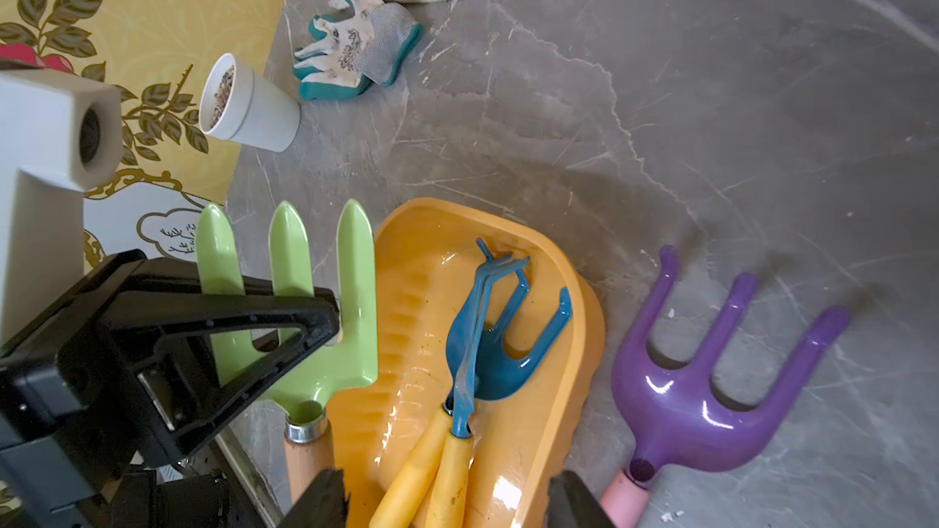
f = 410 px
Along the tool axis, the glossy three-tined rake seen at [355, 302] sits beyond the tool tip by 10.1 centimeters.
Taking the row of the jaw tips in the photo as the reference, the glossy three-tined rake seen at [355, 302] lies above it.
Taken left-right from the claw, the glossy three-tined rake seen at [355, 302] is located 4.0 centimeters to the left.
